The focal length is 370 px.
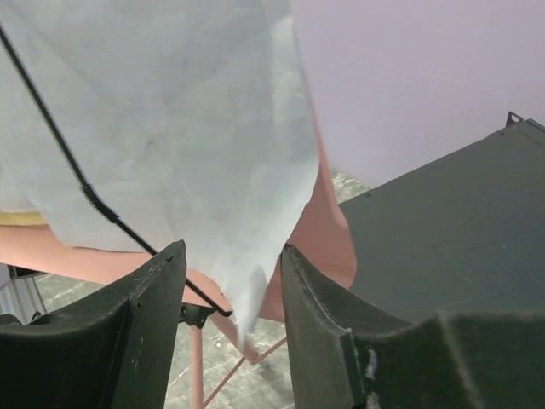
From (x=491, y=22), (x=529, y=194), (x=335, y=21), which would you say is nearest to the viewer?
(x=529, y=194)

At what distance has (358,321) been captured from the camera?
71 millimetres

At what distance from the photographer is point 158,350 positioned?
0.334 ft

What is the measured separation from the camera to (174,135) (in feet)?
0.51

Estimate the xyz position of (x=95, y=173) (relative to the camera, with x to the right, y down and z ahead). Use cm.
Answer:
(-9.7, -1.7, 19.5)

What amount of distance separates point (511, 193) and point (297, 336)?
34.0 cm

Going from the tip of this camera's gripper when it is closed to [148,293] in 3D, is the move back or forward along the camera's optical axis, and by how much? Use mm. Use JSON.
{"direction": "back", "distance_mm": 57}

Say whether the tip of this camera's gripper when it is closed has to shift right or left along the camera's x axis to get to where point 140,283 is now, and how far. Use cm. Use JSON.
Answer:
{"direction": "left", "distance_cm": 1.8}

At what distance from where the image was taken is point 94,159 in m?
0.19

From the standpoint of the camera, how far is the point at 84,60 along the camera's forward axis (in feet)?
0.46

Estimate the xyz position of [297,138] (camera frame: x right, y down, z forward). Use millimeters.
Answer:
(9, -24, 134)

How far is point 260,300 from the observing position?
6.94 inches

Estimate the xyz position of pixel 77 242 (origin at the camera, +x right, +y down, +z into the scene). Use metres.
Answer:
(-0.139, 0.027, 0.254)

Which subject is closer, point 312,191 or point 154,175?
point 312,191

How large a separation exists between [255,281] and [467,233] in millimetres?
252

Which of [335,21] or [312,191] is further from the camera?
[335,21]

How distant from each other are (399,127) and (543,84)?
0.23 metres

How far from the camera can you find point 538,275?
12.13 inches

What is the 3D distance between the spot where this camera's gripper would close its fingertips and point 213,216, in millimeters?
39

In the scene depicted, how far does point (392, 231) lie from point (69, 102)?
30.4 centimetres

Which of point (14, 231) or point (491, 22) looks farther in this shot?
point (491, 22)

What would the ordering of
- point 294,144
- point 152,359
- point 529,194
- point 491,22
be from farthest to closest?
point 491,22
point 529,194
point 294,144
point 152,359

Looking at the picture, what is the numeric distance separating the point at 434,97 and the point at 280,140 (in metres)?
0.50

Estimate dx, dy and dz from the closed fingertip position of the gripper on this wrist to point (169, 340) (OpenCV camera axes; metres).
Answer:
(-0.016, 0.025, -0.034)

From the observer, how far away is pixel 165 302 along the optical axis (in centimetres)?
11.0

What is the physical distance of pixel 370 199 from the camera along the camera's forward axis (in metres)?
0.40

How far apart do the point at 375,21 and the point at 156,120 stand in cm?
49.5
